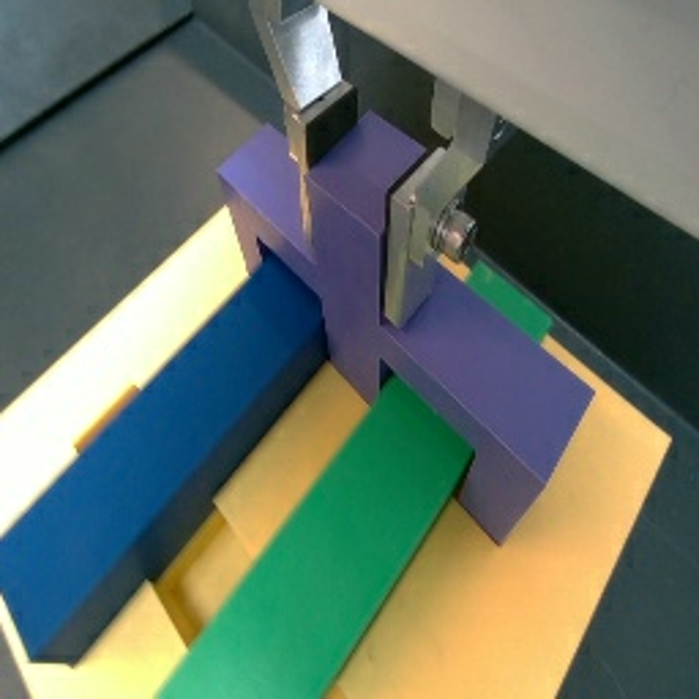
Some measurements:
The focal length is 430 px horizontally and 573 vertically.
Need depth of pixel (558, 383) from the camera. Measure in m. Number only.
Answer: 0.136
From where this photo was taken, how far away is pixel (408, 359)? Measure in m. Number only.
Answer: 0.146
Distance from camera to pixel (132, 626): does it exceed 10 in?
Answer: no
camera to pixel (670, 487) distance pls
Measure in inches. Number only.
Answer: 9.0
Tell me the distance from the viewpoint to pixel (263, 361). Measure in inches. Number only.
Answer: 6.9
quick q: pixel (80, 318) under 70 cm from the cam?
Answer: yes
